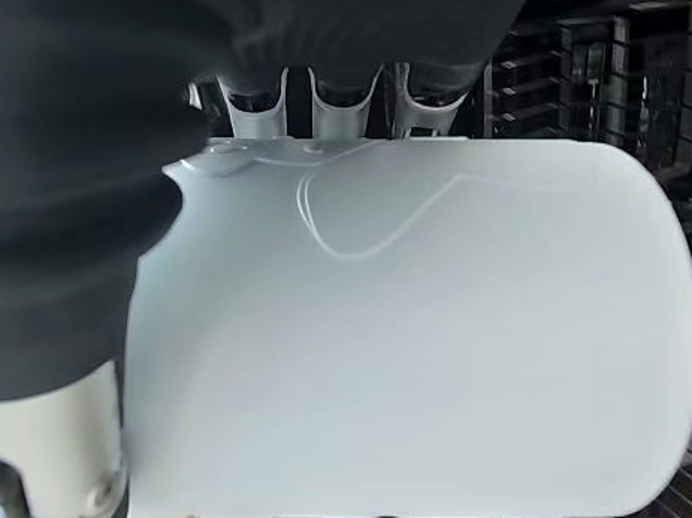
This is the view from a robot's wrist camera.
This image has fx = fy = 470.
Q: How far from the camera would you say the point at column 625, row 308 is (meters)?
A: That's 0.098m.
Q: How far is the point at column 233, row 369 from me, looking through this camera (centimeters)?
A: Roughly 9.2cm.
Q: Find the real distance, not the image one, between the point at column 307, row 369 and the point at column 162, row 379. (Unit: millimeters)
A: Around 29mm, point to point.
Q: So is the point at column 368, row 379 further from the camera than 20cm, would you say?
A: No
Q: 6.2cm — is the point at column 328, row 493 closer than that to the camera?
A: No
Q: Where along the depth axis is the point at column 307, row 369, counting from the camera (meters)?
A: The point at column 307, row 369 sits about 0.093m away.
